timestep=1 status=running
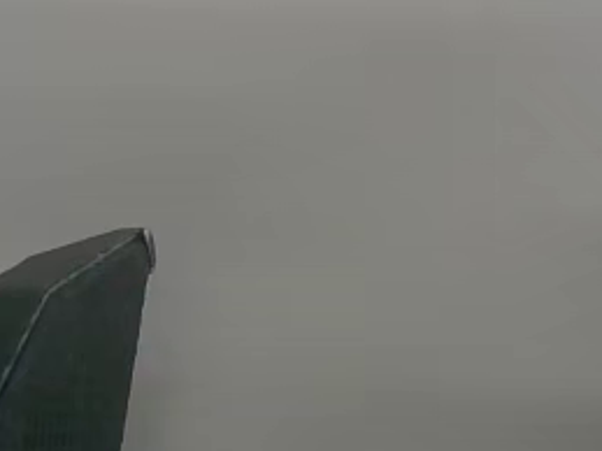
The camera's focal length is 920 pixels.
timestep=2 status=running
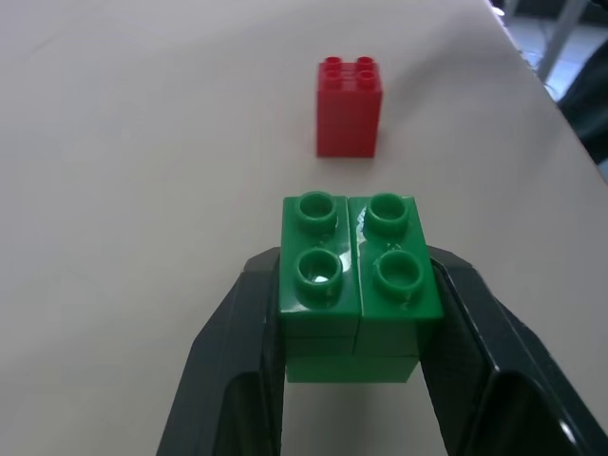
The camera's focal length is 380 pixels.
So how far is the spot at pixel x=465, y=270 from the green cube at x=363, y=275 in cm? 2.0cm
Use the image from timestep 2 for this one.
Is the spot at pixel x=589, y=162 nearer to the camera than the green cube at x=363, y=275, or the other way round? The green cube at x=363, y=275
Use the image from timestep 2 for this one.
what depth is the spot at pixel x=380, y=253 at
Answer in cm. 8.0cm
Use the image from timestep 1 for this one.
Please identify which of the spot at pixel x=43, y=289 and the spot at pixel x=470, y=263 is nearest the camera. The spot at pixel x=43, y=289
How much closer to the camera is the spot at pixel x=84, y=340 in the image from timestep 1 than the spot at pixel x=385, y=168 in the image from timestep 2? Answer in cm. 10.8cm
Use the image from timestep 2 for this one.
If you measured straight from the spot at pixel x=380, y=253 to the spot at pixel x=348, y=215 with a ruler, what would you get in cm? 1.3cm
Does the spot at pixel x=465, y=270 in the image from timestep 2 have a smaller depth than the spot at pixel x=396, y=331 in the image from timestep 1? Yes
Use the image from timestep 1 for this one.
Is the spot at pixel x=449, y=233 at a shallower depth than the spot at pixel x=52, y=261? No
